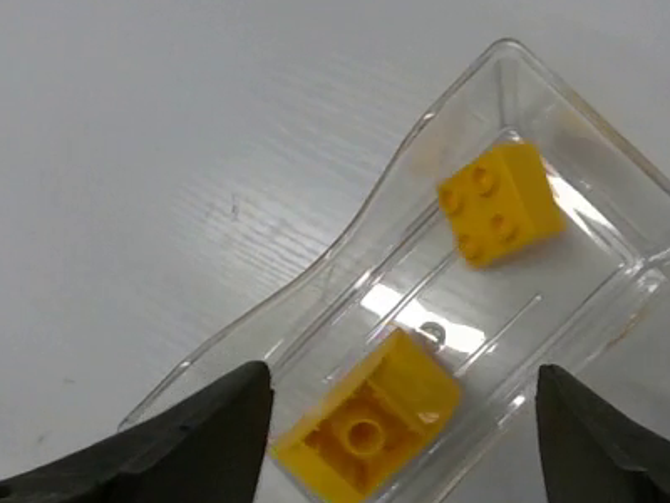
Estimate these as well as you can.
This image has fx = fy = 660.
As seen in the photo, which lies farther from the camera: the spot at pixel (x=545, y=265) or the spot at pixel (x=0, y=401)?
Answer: spot at pixel (x=0, y=401)
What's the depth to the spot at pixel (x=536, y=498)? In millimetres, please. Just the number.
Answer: 218
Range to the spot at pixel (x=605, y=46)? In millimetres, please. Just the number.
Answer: 228
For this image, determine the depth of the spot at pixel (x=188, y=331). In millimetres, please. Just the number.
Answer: 261
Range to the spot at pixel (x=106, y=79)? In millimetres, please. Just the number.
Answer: 282
